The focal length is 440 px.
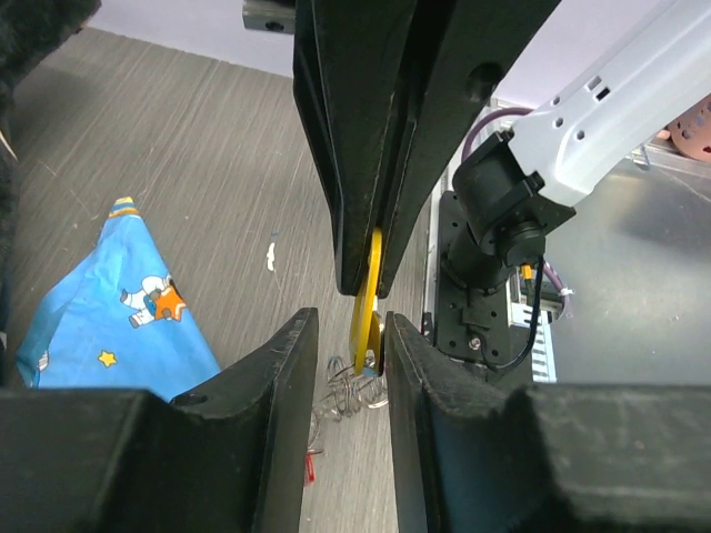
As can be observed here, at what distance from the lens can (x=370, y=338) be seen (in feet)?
0.457

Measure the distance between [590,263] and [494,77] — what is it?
1.492 ft

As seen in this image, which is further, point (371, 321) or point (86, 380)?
point (86, 380)

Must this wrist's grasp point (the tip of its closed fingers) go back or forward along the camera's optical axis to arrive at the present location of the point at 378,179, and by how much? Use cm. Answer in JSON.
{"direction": "back", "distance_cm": 3.2}

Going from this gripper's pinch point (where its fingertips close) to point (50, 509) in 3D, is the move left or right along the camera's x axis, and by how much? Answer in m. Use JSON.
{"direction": "left", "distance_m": 0.018}

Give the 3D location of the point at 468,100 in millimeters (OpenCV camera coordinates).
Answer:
(26, -39, 100)

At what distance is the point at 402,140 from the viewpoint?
0.362 feet

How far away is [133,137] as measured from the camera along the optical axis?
0.468m

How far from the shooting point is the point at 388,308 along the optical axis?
411 millimetres

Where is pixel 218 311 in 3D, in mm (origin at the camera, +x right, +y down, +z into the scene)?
(-119, 37, 378)

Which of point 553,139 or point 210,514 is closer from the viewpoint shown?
point 210,514

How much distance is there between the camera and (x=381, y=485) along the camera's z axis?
32.6cm

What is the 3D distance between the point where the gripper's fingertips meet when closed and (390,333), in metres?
0.028

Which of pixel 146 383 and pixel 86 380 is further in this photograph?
pixel 146 383

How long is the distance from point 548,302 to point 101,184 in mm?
465

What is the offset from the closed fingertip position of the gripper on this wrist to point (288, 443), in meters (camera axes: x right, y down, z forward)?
(-0.011, 0.019, -0.061)

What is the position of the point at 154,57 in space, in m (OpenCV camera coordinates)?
(-0.254, -0.267, 0.545)

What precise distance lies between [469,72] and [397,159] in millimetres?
28

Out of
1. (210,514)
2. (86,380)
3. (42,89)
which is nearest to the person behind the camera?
(210,514)

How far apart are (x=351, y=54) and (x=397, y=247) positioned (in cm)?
6.0

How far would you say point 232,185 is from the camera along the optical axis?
457mm

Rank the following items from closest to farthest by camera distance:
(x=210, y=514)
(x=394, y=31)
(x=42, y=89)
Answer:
(x=210, y=514) < (x=394, y=31) < (x=42, y=89)

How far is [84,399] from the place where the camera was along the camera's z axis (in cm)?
3.4

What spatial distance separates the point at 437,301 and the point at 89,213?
1.108 ft

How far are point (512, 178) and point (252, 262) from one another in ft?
0.784

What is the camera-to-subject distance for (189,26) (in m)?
0.584

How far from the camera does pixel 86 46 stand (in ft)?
1.746
